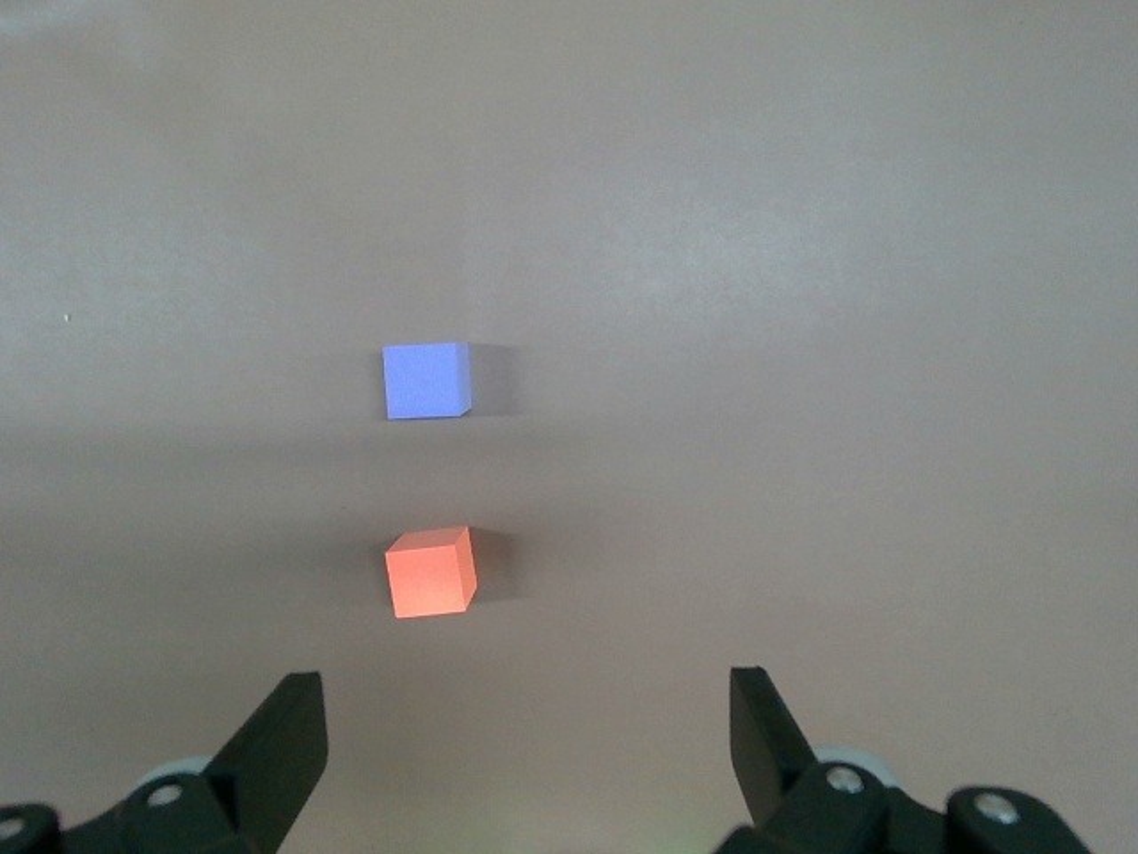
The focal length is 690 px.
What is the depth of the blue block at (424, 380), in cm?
57.2
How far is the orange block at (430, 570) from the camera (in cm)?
61.0
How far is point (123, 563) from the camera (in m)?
0.67
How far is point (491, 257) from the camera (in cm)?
60.6
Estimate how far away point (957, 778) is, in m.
0.67
